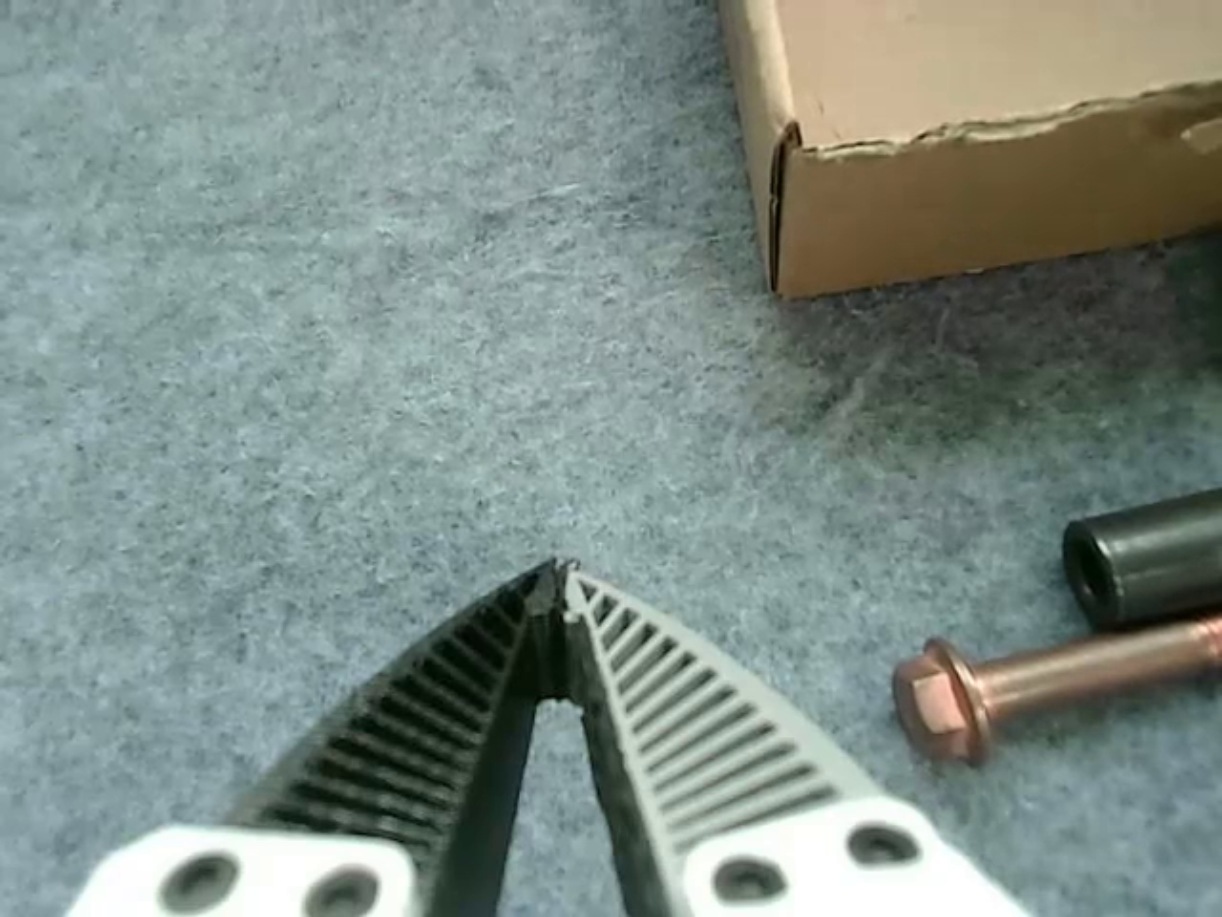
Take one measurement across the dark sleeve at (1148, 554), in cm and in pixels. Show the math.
Real size ≈ 1.8 cm
Edges: (1138, 507), (1164, 621)
Size in pixels = √((1164 - 1138)² + (621 - 507)²) = 117 px
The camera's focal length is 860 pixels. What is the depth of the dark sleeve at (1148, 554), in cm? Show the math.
Depth = focal length · real size / size in pixels = 860 · 1.8 / 117 = 13.2 cm
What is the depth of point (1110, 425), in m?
0.157
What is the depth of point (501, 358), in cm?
18.5
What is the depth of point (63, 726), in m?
0.177
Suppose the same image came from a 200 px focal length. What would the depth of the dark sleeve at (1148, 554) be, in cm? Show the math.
Depth = focal length · real size / size in pixels = 200 · 1.8 / 117 = 3.1 cm
